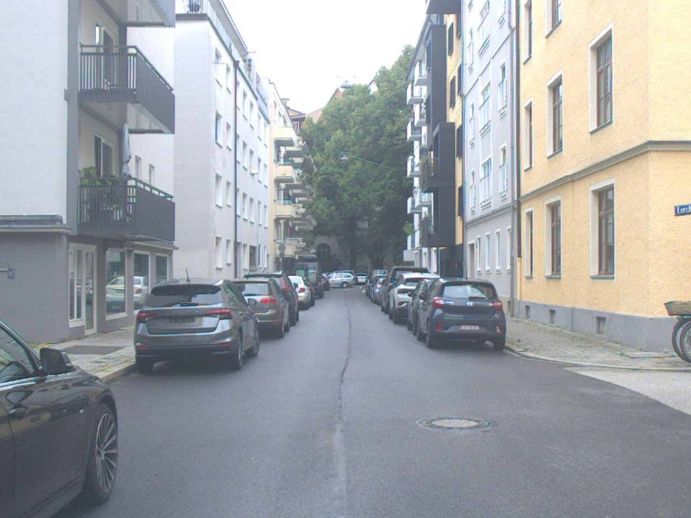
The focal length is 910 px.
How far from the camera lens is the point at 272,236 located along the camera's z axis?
67.4 metres

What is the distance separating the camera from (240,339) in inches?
578

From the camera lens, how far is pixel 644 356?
55.2ft

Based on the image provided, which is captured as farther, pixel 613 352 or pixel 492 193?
pixel 492 193

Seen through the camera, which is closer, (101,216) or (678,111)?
(678,111)

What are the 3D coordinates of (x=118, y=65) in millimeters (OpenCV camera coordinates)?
(-6045, -4904, 24418)

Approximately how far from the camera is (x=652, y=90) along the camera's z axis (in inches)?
707

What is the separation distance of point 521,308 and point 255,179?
30.8 m

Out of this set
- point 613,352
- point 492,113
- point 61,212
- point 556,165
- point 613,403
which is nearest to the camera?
point 613,403

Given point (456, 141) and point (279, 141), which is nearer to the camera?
point (456, 141)

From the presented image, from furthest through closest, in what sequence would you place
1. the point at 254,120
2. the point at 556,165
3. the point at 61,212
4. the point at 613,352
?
the point at 254,120 → the point at 556,165 → the point at 61,212 → the point at 613,352

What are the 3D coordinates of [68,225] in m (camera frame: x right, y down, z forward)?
(-5.97, -0.69, 19.74)

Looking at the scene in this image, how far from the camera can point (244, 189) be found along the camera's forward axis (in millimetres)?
52557

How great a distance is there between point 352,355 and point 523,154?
1503cm

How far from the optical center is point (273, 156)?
67.7 meters

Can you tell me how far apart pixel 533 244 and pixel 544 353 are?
11820mm

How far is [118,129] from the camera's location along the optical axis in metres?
23.6

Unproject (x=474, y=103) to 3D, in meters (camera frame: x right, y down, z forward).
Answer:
(5.76, -6.62, 40.75)

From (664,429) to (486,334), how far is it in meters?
10.7

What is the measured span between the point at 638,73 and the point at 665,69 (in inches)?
30.2

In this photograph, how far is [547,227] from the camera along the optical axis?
26553 millimetres

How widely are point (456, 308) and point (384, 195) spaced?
58295 millimetres

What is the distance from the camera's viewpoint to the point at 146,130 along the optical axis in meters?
24.1
